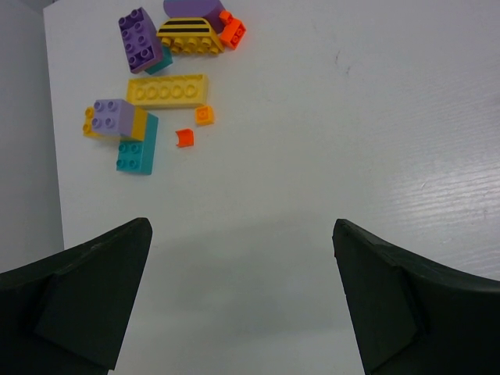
Compared with the left side of the image, does the right side show less or more of the teal brick located at 136,155? Answer: less
If the image is covered over from the bottom upward, is the purple brick located at 141,42 hidden before the teal brick located at 136,155? Answer: no
